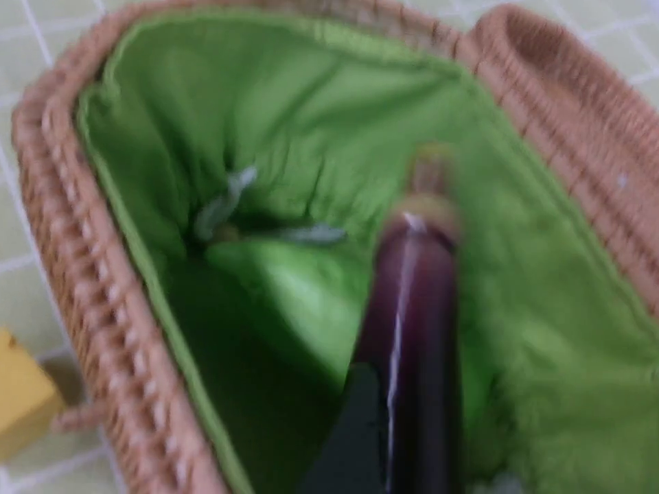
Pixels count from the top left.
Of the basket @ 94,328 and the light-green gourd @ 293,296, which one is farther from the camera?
The light-green gourd
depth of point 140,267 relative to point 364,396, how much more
73 millimeters
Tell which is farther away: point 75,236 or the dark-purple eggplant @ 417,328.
Point 75,236
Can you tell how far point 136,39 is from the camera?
194 millimeters
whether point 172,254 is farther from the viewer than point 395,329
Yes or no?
Yes
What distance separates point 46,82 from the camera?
189 millimeters
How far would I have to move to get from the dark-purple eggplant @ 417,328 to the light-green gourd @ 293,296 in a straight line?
126 millimeters
